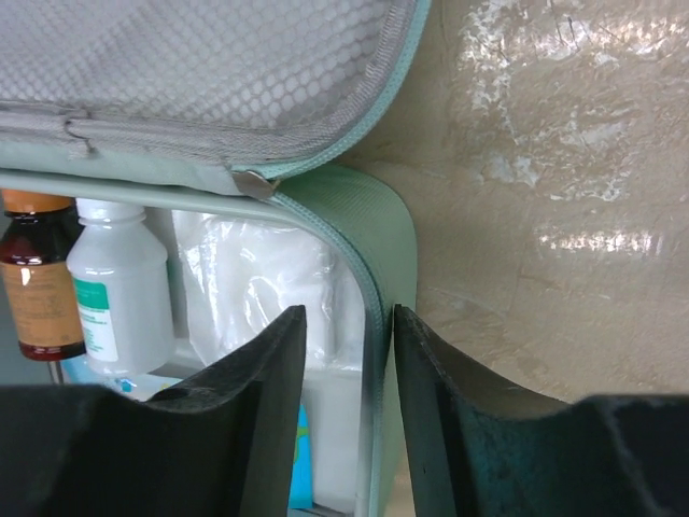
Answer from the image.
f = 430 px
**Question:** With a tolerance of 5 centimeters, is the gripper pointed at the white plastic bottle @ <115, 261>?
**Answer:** no

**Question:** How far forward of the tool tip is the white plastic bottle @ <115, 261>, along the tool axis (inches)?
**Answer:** 1.9

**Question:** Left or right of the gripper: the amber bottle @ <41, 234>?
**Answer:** left

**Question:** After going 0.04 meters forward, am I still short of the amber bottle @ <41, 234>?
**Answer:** yes

